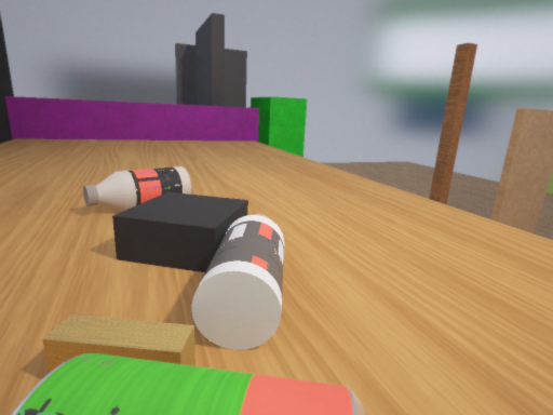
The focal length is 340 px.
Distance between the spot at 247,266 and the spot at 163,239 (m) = 0.15
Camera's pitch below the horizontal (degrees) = 16
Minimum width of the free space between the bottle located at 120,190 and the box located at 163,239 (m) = 0.07
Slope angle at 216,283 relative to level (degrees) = 90
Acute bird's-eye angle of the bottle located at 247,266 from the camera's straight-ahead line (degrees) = 2
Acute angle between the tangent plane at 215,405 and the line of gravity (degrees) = 89
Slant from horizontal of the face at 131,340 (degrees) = 2
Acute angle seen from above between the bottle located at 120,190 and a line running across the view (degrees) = 41
